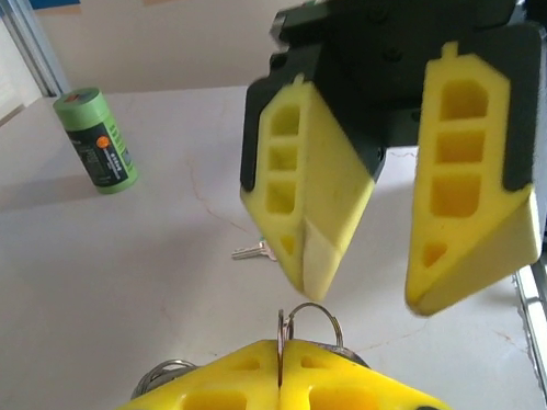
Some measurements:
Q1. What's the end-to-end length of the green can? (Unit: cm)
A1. 11.3 cm

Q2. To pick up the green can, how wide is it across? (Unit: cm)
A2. 4.7 cm

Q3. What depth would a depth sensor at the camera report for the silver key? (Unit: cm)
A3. 37.5 cm

